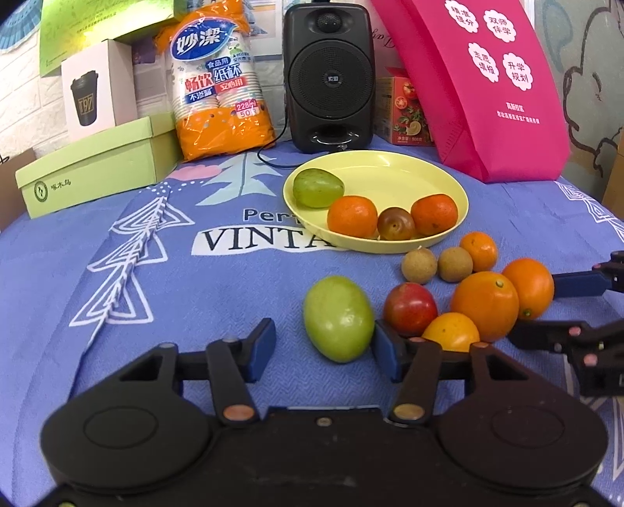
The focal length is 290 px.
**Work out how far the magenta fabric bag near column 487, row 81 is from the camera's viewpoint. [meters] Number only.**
0.338

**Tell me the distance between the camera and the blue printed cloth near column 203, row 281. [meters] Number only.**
0.211

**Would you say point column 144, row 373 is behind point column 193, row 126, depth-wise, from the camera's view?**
No

